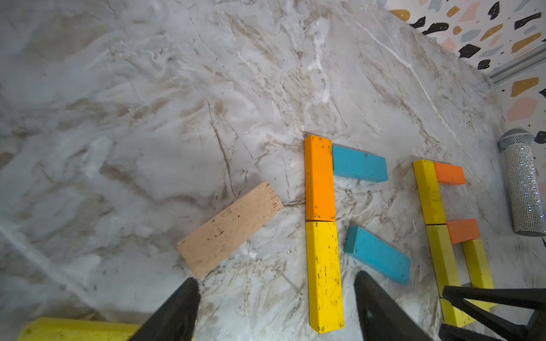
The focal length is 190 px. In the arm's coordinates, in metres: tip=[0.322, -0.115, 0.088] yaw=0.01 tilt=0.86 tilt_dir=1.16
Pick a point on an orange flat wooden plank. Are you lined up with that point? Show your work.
Orange flat wooden plank: pixel (319, 177)
Where the gripper would land if lowered straight down: (231, 266)
Gap right in the image ≈ 0.086 m
Gap up in the image ≈ 0.079 m
Image right, in the arm's axes = (cos(yaw), sin(yaw)) = (cos(0.01), sin(0.01)) = (1.000, 0.010)
Image up, in the arm's axes = (-sin(yaw), cos(yaw)) = (-0.010, 1.000)
Move = gap right · image right + gap up · image up = 0.086 · (1.000, 0.010) + 0.079 · (-0.010, 1.000) = (0.085, 0.080) m
Target = tip + move = (0.322, -0.115) + (0.085, 0.080) = (0.407, -0.035) m
Distance to move = √(0.085² + 0.080²) = 0.117 m
Lined up (within 0.02 m)? 0.117 ≥ 0.02, so no
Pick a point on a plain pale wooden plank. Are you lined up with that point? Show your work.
Plain pale wooden plank: pixel (230, 230)
Where the gripper would land if lowered straight down: (231, 266)
Gap right in the image ≈ -0.006 m
Gap up in the image ≈ 0.027 m
Image right, in the arm's axes = (cos(yaw), sin(yaw)) = (cos(0.01), sin(0.01)) = (1.000, 0.010)
Image up, in the arm's axes = (-sin(yaw), cos(yaw)) = (-0.010, 1.000)
Move = gap right · image right + gap up · image up = -0.006 · (1.000, 0.010) + 0.027 · (-0.010, 1.000) = (-0.006, 0.027) m
Target = tip + move = (0.322, -0.115) + (-0.006, 0.027) = (0.316, -0.088) m
Distance to move = √((-0.006)² + 0.027²) = 0.028 m
Lined up (within 0.02 m)? 0.028 ≥ 0.02, so no
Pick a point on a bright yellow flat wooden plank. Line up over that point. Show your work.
Bright yellow flat wooden plank: pixel (324, 276)
Where the gripper would land if lowered straight down: (231, 266)
Gap right in the image ≈ 0.085 m
Gap up in the image ≈ -0.011 m
Image right, in the arm's axes = (cos(yaw), sin(yaw)) = (cos(0.01), sin(0.01)) = (1.000, 0.010)
Image up, in the arm's axes = (-sin(yaw), cos(yaw)) = (-0.010, 1.000)
Move = gap right · image right + gap up · image up = 0.085 · (1.000, 0.010) + (-0.011) · (-0.010, 1.000) = (0.085, -0.010) m
Target = tip + move = (0.322, -0.115) + (0.085, -0.010) = (0.407, -0.125) m
Distance to move = √(0.085² + (-0.010)²) = 0.086 m
Already lined up (within 0.02 m)? 0.086 ≥ 0.02, so no
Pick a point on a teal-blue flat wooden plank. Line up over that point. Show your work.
Teal-blue flat wooden plank: pixel (359, 163)
Where the gripper would land if lowered straight down: (231, 266)
Gap right in the image ≈ 0.145 m
Gap up in the image ≈ 0.102 m
Image right, in the arm's axes = (cos(yaw), sin(yaw)) = (cos(0.01), sin(0.01)) = (1.000, 0.010)
Image up, in the arm's axes = (-sin(yaw), cos(yaw)) = (-0.010, 1.000)
Move = gap right · image right + gap up · image up = 0.145 · (1.000, 0.010) + 0.102 · (-0.010, 1.000) = (0.144, 0.103) m
Target = tip + move = (0.322, -0.115) + (0.144, 0.103) = (0.466, -0.012) m
Distance to move = √(0.144² + 0.103²) = 0.177 m
Already lined up (within 0.02 m)? 0.177 ≥ 0.02, so no
